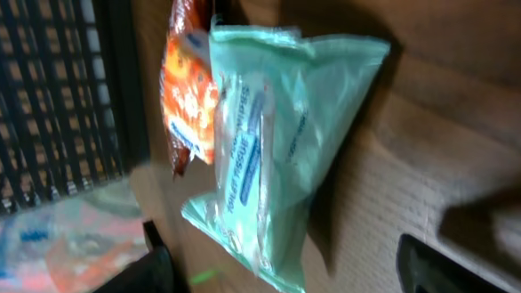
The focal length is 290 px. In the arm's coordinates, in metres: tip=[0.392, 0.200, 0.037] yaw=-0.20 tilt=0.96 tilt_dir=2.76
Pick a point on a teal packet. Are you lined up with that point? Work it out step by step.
Teal packet: pixel (278, 152)
Going straight down, the gripper lands at: (368, 224)
Offset right in the picture ≈ -0.018 m
Offset up in the picture ≈ 0.033 m
Picture right, in the arm's axes = (cos(yaw), sin(yaw)) = (cos(-0.20), sin(-0.20)) = (0.980, -0.199)
Picture up, in the arm's axes = (-sin(yaw), cos(yaw)) = (0.199, 0.980)
Move = offset right × picture right + offset up × picture up = -0.018 × (0.980, -0.199) + 0.033 × (0.199, 0.980) = (-0.011, 0.036) m
New position = tip + move = (0.392, 0.200) + (-0.011, 0.036) = (0.381, 0.236) m
Length of the move = √((-0.011)² + 0.036²) = 0.038 m
Lined up (within 0.02 m)? 0.038 ≥ 0.02, so no
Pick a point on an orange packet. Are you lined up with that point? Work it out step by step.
Orange packet: pixel (190, 98)
Going straight down, the gripper lands at: (368, 224)
Offset right in the picture ≈ -0.103 m
Offset up in the picture ≈ 0.047 m
Picture right, in the arm's axes = (cos(yaw), sin(yaw)) = (cos(-0.20), sin(-0.20)) = (0.980, -0.199)
Picture up, in the arm's axes = (-sin(yaw), cos(yaw)) = (0.199, 0.980)
Move = offset right × picture right + offset up × picture up = -0.103 × (0.980, -0.199) + 0.047 × (0.199, 0.980) = (-0.092, 0.067) m
New position = tip + move = (0.392, 0.200) + (-0.092, 0.067) = (0.300, 0.267) m
Length of the move = √((-0.092)² + 0.067²) = 0.114 m
Lined up (within 0.02 m)? 0.114 ≥ 0.02, so no
